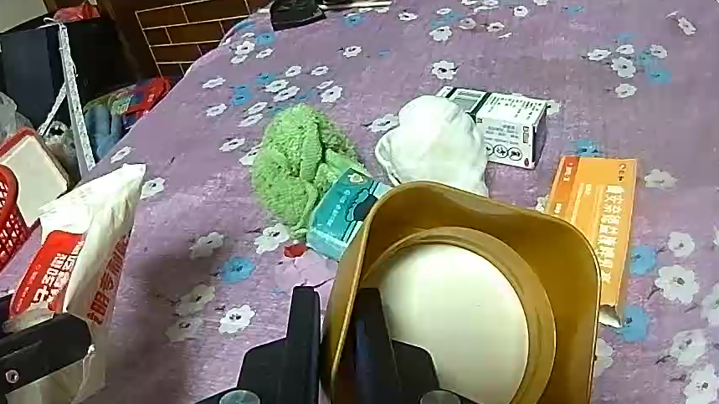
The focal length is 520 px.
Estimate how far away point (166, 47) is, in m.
1.272
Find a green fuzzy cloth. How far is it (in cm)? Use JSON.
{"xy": [305, 151], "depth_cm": 29.7}
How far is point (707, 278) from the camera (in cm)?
20.2
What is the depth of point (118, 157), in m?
0.456
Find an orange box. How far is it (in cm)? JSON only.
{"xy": [589, 189], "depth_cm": 24.5}
